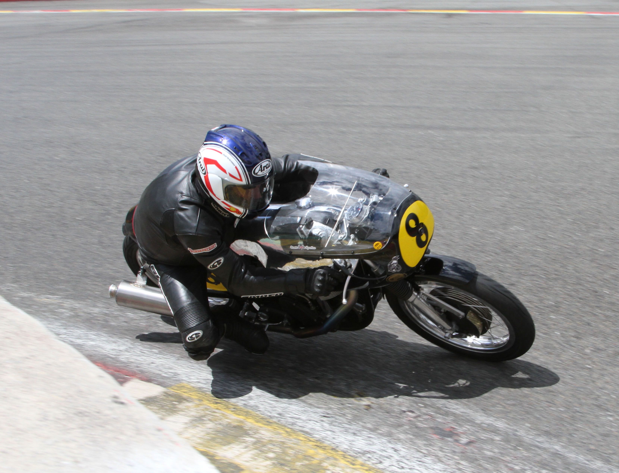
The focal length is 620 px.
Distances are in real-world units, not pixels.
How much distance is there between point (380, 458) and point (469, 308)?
112 centimetres

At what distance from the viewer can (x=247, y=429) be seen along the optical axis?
313 centimetres

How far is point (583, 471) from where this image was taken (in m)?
2.95

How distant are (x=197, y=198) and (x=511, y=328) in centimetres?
192

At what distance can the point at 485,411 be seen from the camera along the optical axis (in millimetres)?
3381

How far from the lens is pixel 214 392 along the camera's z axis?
3.58m

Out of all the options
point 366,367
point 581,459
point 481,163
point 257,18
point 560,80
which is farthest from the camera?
point 257,18

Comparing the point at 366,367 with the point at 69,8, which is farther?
the point at 69,8

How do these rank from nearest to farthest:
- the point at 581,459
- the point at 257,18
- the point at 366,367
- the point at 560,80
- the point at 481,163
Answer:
the point at 581,459, the point at 366,367, the point at 481,163, the point at 560,80, the point at 257,18

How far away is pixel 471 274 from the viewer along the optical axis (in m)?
3.51

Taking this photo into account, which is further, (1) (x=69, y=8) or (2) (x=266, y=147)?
(1) (x=69, y=8)

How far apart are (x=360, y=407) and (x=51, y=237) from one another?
3.34 m

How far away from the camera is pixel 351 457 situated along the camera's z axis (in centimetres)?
301

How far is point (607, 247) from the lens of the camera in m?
4.90

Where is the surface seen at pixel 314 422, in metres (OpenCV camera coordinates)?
(0.03, 1.00, 3.32)

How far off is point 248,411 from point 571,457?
5.46ft

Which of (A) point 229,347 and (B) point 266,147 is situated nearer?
(B) point 266,147

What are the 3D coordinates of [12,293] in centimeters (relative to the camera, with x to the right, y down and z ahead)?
(-223, 43, 465)

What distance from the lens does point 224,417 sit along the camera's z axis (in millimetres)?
3248

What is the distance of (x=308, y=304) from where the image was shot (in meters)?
3.71

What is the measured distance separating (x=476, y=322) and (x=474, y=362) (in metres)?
0.27

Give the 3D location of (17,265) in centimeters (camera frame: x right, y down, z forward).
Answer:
(-237, 23, 502)

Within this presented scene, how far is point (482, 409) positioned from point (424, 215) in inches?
43.8
